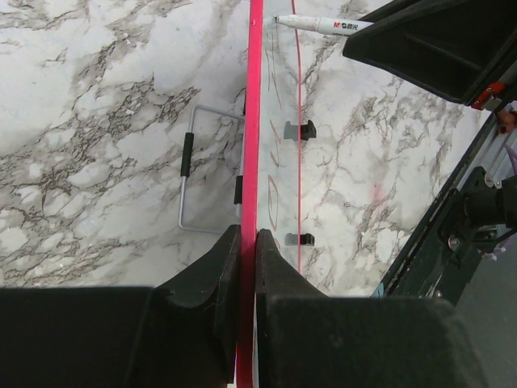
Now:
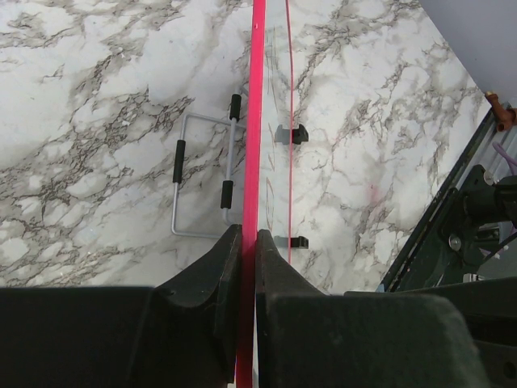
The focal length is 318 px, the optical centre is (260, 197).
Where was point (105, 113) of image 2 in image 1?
[109, 101]
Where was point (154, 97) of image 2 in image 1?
[160, 86]
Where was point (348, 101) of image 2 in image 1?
[354, 98]
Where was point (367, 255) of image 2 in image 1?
[369, 254]
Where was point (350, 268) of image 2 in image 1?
[352, 267]
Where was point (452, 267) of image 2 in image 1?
[451, 267]
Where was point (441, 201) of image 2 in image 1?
[441, 202]
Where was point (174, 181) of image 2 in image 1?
[181, 174]
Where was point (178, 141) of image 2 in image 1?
[187, 134]
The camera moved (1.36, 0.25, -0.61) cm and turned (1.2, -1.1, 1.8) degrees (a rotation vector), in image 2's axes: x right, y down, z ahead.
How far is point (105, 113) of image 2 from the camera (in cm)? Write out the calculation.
Match in image 1: (109, 101)
Lens distortion: small
Corrected for the turn = (109, 101) rotated by (-1.2, 1.1, -1.8) degrees = (114, 114)
Shift in x = 114 − 105 = 9 px, too small to triangulate
Estimated depth ≈ 36.0 cm
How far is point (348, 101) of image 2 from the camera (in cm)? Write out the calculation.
Match in image 1: (354, 98)
Lens distortion: small
Corrected for the turn = (354, 98) rotated by (-1.2, 1.1, -1.8) degrees = (357, 102)
Shift in x = 357 − 348 = 9 px, too small to triangulate
Estimated depth ≈ 51.9 cm
